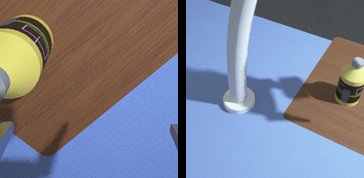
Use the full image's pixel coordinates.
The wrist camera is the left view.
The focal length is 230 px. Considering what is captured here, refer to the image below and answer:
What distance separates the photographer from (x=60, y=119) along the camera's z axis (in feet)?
1.222

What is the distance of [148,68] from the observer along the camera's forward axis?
33.5 cm

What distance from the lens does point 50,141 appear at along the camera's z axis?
0.391 m

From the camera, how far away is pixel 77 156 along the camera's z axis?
0.407 meters

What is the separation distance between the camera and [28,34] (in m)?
0.230

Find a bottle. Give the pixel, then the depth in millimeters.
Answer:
[9,59], 200 millimeters
